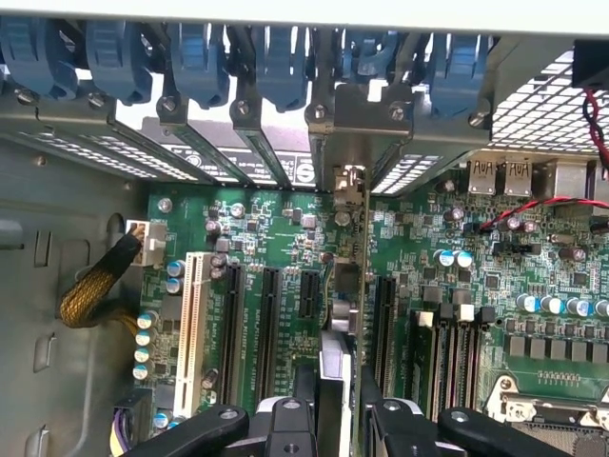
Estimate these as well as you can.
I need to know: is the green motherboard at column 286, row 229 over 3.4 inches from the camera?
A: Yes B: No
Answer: A
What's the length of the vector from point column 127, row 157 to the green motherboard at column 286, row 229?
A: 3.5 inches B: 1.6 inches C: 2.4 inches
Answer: A
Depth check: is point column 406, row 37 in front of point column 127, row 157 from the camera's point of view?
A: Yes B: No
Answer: A
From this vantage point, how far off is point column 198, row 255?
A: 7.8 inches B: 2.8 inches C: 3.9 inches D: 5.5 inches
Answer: A
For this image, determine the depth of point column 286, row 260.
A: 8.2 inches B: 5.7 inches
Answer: A
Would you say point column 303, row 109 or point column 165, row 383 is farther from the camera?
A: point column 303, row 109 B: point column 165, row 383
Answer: B
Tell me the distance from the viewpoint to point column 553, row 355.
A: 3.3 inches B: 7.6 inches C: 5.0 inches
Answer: B
